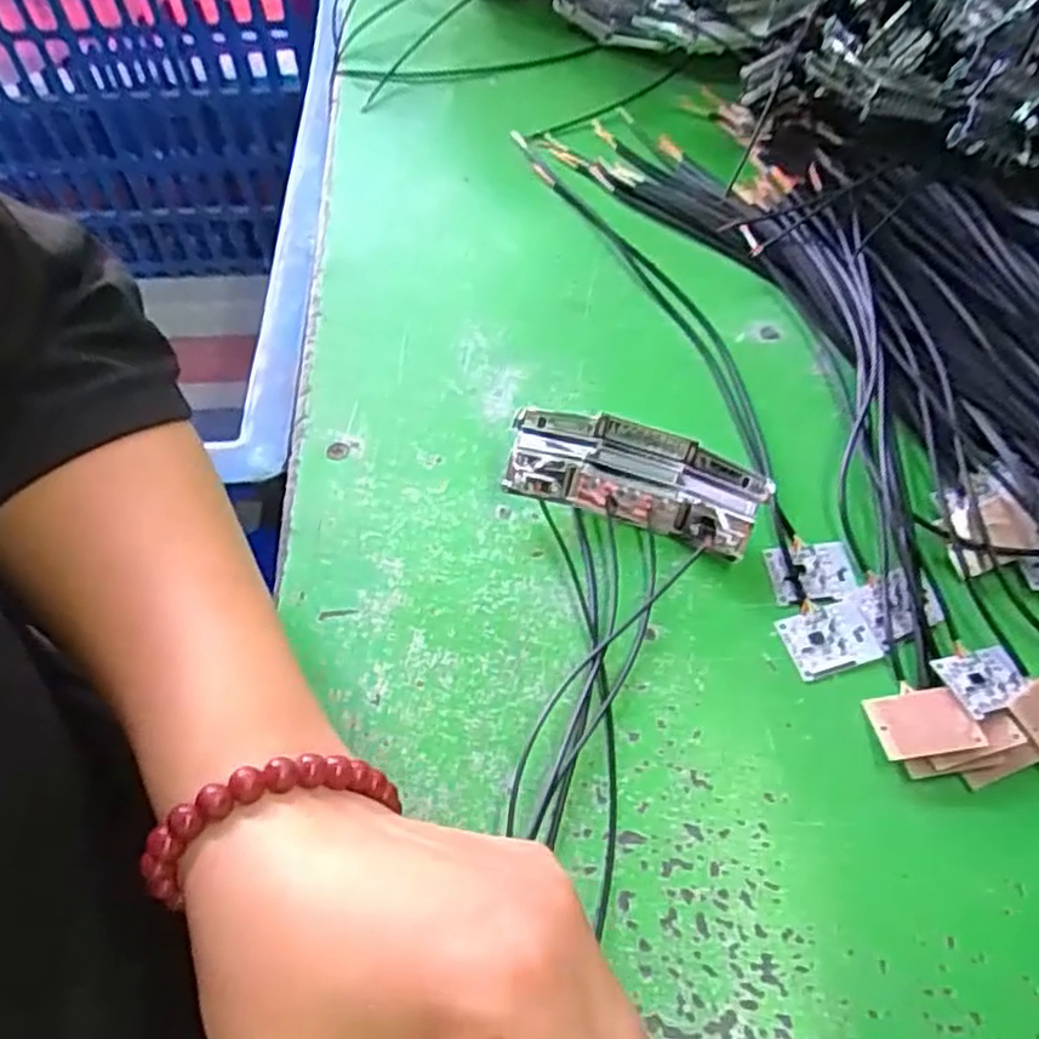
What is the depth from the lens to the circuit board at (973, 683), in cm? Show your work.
Edge pixels: (953, 654), (998, 712)
Actual span parallel to the image plane ≈ 2.6 cm
Apparent span = sqrt((998 - 953)^2 + (712 - 654)^2) = 73 px
Focal length ≈ 810 px
Depth = focal length * actual span / apparent span = 810 * 2.6 / 73 = 28.8 cm
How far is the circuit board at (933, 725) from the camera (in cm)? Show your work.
Edge pixels: (876, 737), (978, 722)
Actual span parallel to the image plane ≈ 3.6 cm
Apparent span = sqrt((978 - 876)^2 + (737 - 722)^2) = 103 px
Depth = focal length * actual span / apparent span = 810 * 3.6 / 103 = 28.3 cm
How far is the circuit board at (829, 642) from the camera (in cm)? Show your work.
Edge pixels: (787, 654), (869, 626)
Actual span parallel to the image plane ≈ 3.2 cm
Apparent span = sqrt((869 - 787)^2 + (654 - 626)^2) = 87 px
Depth = focal length * actual span / apparent span = 810 * 3.2 / 87 = 29.8 cm
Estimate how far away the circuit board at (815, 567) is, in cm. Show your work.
Edge pixels: (770, 583), (851, 561)
Actual span parallel to the image plane ≈ 3.3 cm
Apparent span = sqrt((851 - 770)^2 + (583 - 561)^2) = 84 px
Depth = focal length * actual span / apparent span = 810 * 3.3 / 84 = 31.8 cm
